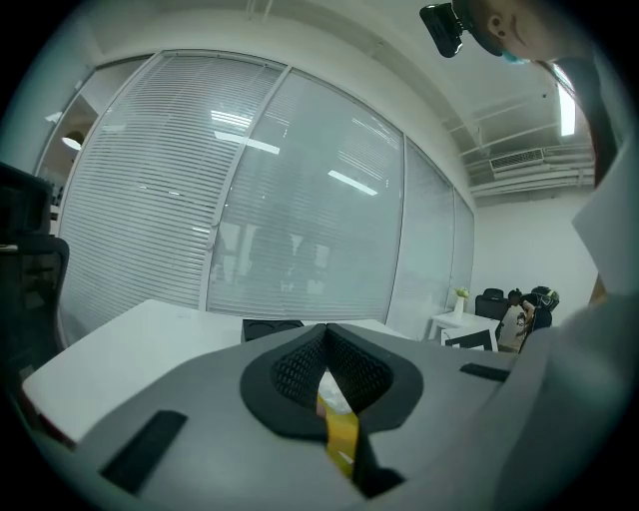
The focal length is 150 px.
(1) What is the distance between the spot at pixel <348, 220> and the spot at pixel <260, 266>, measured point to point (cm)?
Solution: 51.4 cm.
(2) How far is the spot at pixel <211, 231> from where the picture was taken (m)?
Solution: 0.527 m.
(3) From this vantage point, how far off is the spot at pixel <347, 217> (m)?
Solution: 0.802 m.
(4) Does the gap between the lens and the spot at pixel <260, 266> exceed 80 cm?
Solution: No.
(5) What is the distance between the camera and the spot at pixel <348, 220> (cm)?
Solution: 80.6 cm.
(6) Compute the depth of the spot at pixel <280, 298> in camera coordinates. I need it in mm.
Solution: 664 mm.
